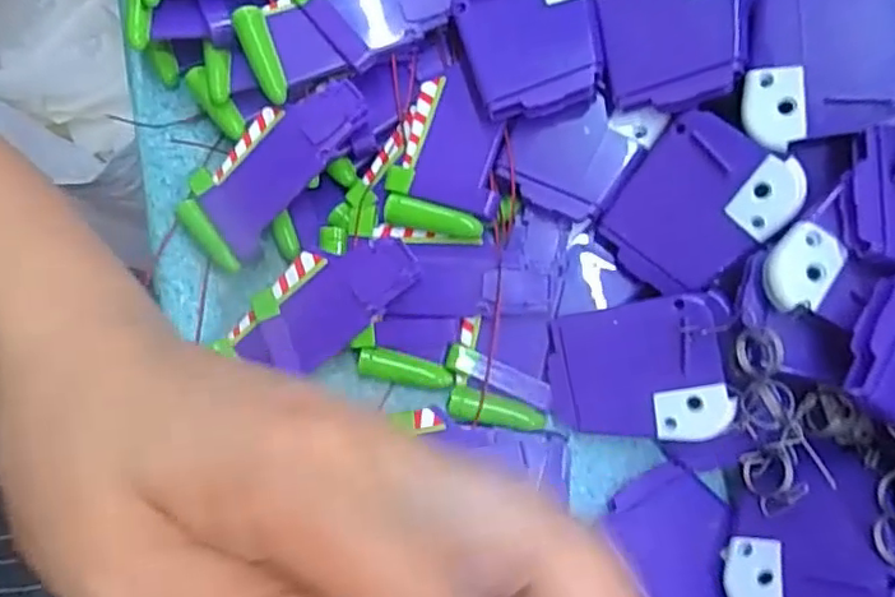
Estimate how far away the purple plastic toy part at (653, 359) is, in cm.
26.2
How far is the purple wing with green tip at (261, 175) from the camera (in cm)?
28.9
